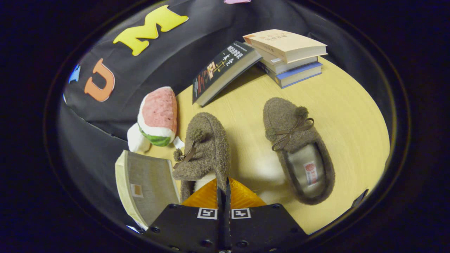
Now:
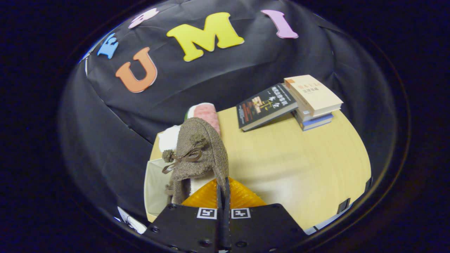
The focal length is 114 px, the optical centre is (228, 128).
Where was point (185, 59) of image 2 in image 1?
[134, 54]
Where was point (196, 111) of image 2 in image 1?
[147, 98]
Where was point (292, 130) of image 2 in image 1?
[266, 90]
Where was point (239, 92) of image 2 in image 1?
[199, 66]
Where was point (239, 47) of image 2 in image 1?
[184, 24]
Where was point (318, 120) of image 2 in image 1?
[300, 70]
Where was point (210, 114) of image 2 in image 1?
[162, 97]
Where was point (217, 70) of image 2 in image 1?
[167, 52]
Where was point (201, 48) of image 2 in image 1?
[146, 39]
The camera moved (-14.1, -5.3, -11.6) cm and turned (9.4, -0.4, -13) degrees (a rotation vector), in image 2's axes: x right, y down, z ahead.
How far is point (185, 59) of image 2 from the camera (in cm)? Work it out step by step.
In image 1: (134, 54)
Lens distortion: too large to triangulate
Depth by eye: about 47.9 cm
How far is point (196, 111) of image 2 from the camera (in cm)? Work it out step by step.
In image 1: (147, 98)
Lens distortion: too large to triangulate
Depth by eye: about 48.2 cm
